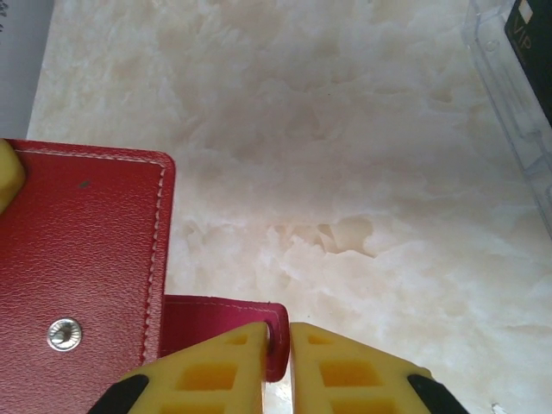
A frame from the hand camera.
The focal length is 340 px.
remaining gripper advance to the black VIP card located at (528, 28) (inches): 5.2
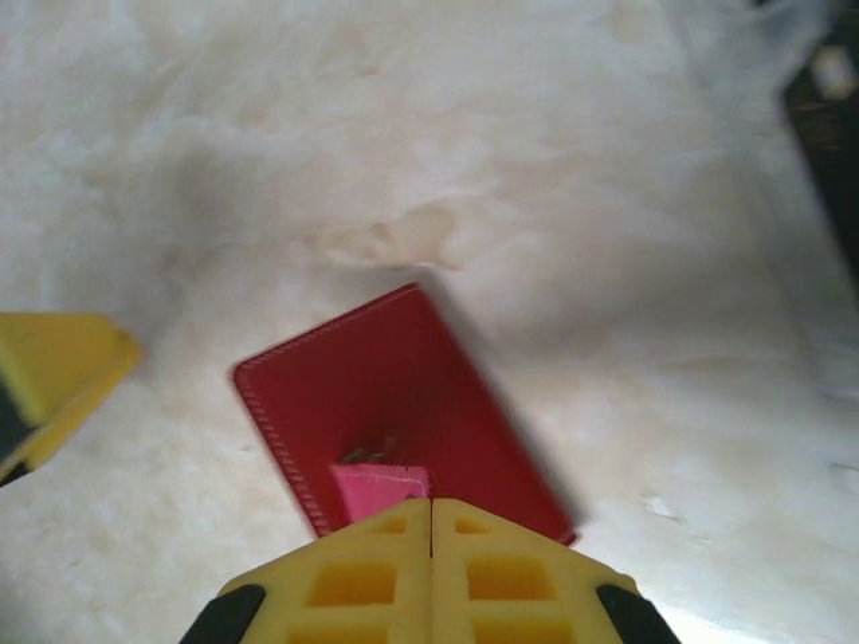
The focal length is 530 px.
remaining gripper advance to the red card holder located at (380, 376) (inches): 3.3
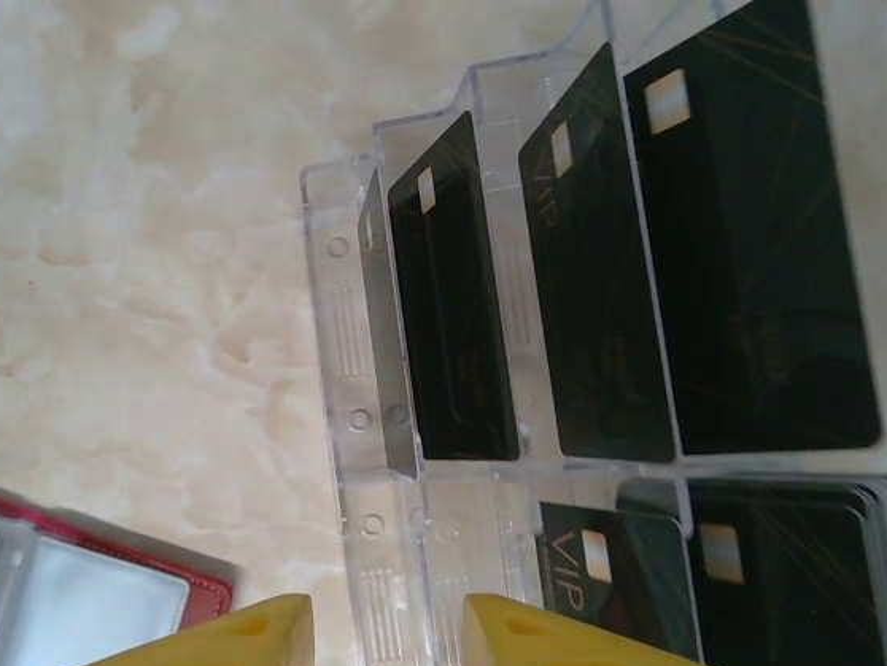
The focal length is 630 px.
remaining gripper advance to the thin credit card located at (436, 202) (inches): 4.1
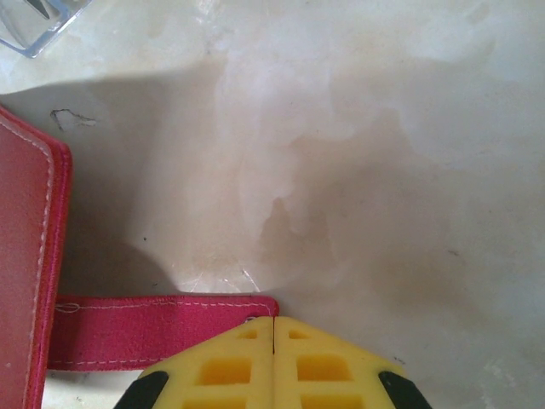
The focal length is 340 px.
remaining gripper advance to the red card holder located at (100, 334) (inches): 0.4
